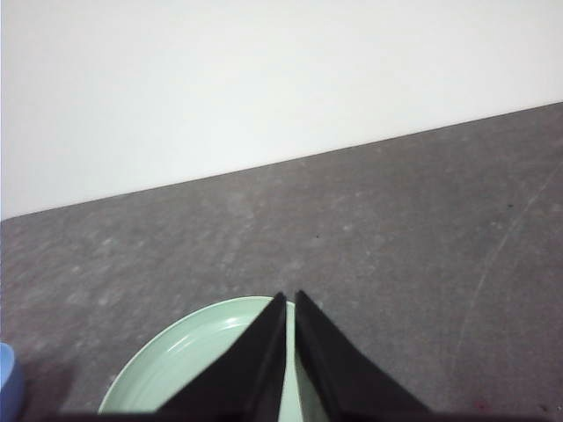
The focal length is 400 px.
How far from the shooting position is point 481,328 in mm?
324

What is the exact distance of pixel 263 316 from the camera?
10.3 cm

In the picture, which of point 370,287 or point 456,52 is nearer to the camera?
point 370,287

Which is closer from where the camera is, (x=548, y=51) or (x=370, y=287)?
(x=370, y=287)

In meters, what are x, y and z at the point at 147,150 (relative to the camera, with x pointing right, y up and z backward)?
(-0.277, 0.116, -0.781)

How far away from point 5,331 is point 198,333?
295 millimetres

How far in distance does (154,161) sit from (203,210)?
198 mm

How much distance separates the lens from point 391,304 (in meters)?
0.373

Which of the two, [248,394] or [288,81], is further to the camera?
[288,81]

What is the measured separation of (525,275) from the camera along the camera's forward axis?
0.360 metres

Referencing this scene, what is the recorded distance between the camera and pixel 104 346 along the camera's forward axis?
0.434m

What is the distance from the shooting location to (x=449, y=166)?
1.872 feet

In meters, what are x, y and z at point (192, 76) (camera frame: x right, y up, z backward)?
(-0.168, 0.234, -0.696)

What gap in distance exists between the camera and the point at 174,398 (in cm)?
7.1

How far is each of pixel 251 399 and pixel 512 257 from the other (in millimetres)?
384

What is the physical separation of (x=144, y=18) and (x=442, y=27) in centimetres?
47.8

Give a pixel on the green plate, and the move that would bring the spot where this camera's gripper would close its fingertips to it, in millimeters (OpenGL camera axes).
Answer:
[190, 365], offset (-93, -117, -253)

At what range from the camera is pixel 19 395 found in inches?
14.37

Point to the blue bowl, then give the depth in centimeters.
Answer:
[10,380], 34.9 centimeters
